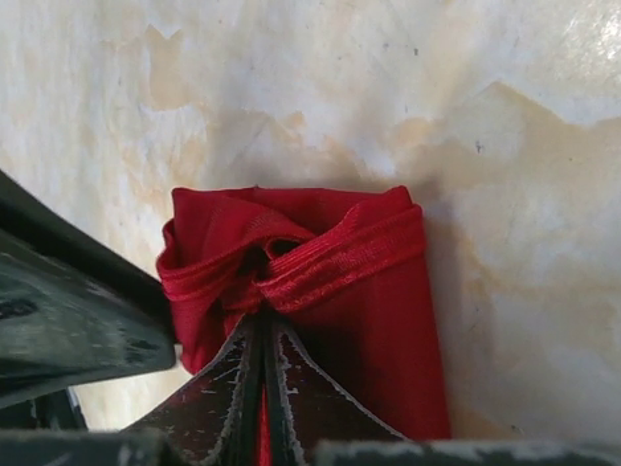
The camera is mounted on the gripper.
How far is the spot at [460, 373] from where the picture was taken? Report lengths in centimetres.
11.0 centimetres
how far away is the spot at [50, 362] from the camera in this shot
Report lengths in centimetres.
12.8 centimetres
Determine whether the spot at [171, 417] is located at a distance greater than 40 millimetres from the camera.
Yep
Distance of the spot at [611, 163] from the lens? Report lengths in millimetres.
85 millimetres
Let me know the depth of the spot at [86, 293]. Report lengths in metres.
0.123 metres
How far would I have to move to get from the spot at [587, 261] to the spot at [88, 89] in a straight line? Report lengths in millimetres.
245 millimetres
